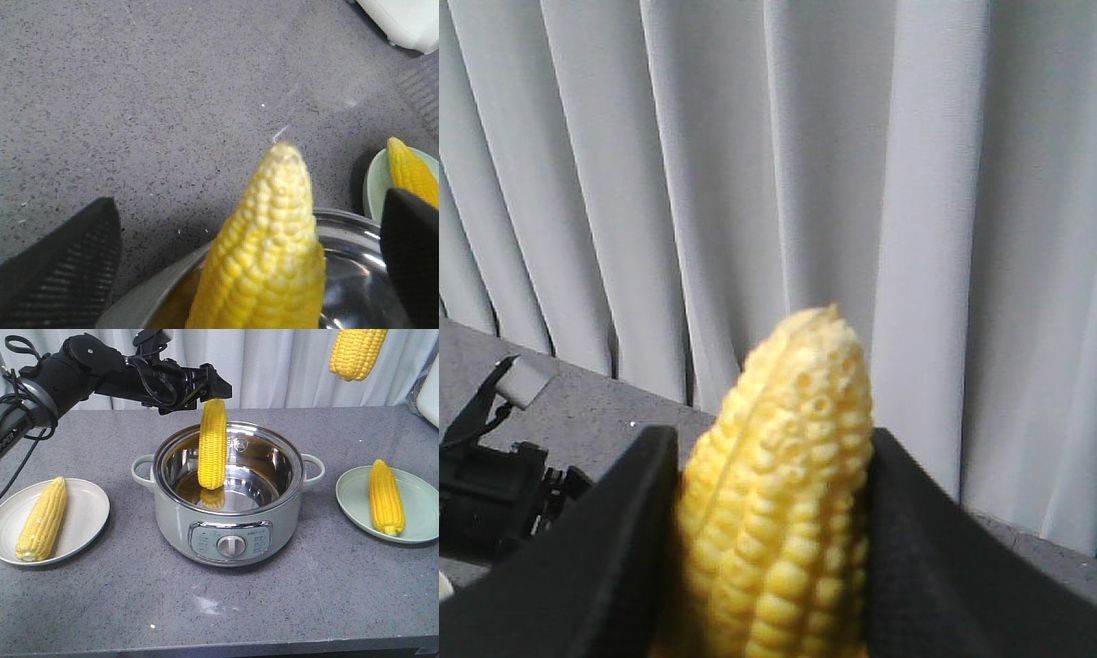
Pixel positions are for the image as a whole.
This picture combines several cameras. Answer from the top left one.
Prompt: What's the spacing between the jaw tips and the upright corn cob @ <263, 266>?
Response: 1.5 inches

